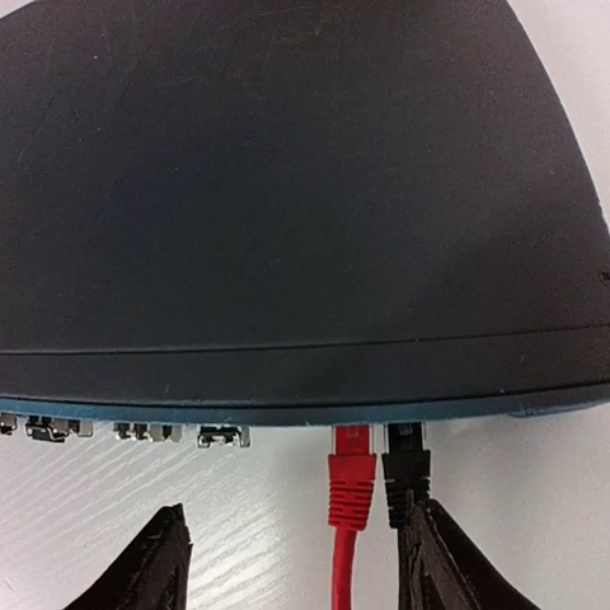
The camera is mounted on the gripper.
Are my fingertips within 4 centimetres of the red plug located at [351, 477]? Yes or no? yes
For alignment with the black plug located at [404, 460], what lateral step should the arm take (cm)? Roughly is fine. right by 3 centimetres
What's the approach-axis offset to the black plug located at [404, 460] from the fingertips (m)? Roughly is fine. 0.02 metres
